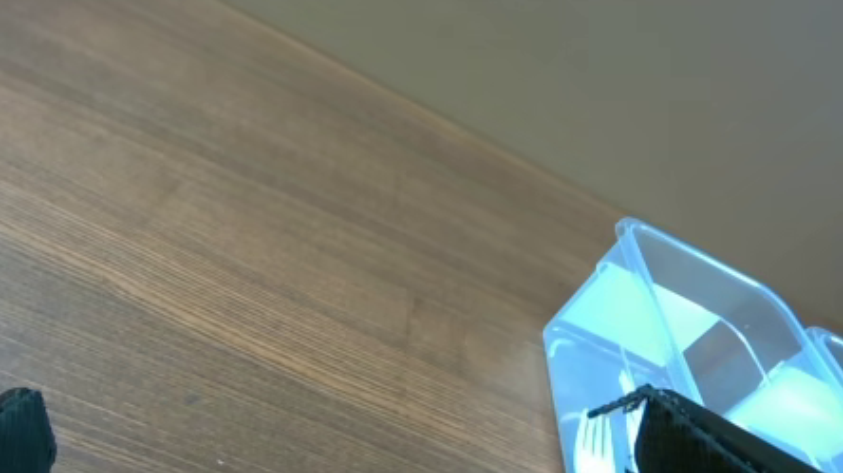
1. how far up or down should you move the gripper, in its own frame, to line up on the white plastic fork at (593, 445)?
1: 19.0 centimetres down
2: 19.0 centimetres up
1: 19.0 centimetres down
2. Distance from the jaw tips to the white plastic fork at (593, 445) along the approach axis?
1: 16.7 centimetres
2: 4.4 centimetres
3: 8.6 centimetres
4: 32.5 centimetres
1: 16.7 centimetres
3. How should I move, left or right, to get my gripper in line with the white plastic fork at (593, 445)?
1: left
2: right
2: right
